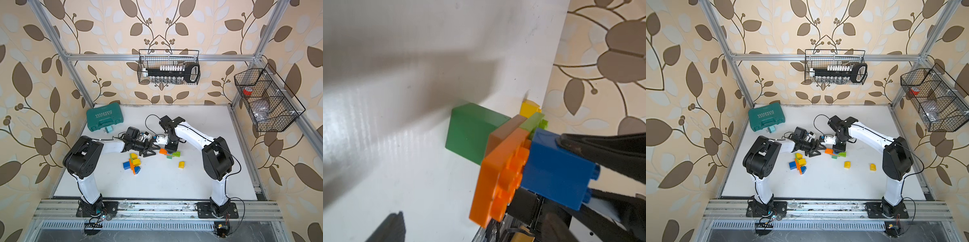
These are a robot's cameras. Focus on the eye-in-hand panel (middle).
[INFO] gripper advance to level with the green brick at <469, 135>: 7.2 cm
